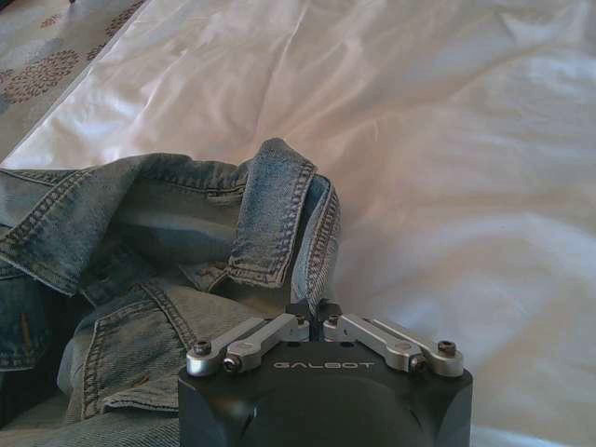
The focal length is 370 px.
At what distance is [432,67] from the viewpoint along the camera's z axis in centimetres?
46.3

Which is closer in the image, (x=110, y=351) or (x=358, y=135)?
(x=110, y=351)

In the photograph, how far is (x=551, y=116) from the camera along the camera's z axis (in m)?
0.378

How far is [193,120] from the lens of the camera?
54.3 cm

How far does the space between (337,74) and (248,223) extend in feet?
0.989

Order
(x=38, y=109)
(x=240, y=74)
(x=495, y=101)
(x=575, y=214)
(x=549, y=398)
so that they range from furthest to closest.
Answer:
1. (x=38, y=109)
2. (x=240, y=74)
3. (x=495, y=101)
4. (x=575, y=214)
5. (x=549, y=398)

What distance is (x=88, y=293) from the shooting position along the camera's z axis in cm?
31.5

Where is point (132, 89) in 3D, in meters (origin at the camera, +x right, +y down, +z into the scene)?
(-0.282, -0.237, 0.633)

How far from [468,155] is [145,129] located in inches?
17.91

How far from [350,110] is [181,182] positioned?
24.1 cm

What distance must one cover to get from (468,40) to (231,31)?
40.8cm

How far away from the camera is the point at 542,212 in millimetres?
321

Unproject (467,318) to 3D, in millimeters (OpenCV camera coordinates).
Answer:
(140, 75, 291)

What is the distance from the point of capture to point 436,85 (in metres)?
0.449

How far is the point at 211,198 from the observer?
1.162ft

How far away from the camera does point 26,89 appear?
2.384 meters

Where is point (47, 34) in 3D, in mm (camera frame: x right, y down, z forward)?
(-1941, -1505, 2854)

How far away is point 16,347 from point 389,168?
0.385m

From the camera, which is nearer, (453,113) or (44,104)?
(453,113)

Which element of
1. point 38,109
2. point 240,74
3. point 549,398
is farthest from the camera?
point 38,109

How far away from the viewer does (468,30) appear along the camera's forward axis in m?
0.483

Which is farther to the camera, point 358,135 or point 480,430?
point 358,135

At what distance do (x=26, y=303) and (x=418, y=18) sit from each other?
581mm
